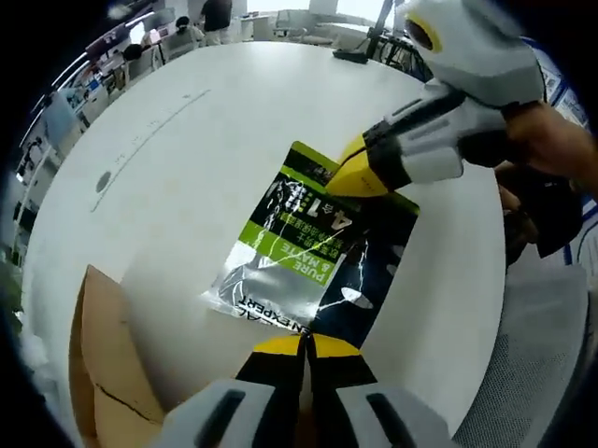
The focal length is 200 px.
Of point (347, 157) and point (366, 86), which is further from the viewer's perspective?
point (366, 86)

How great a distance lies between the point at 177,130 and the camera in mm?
200

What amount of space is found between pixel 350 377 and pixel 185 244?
16.0 centimetres

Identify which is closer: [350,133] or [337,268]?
[337,268]

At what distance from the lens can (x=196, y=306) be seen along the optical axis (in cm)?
13.2

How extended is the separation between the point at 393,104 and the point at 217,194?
1.066ft

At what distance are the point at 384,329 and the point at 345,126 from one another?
23.0 cm

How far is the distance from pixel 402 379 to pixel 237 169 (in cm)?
24.8

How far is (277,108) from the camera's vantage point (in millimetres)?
220

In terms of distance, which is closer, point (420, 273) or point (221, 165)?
point (420, 273)

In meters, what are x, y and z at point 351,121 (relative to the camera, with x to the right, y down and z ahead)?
(0.058, -0.162, 0.221)

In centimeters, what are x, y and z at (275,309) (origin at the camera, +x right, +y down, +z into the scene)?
(-2.4, 4.7, 13.4)

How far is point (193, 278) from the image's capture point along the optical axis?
140 millimetres

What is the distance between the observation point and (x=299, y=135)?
20.1 centimetres

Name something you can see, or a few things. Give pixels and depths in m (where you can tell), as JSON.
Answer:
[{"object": "mesh chair", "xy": [523, 373]}, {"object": "white table", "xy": [187, 160], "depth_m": 0.180}, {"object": "soft foil pouch", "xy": [309, 257], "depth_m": 0.145}]

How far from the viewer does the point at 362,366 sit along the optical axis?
0.220ft

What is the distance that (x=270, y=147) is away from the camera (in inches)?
7.51

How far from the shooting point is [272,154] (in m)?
0.188
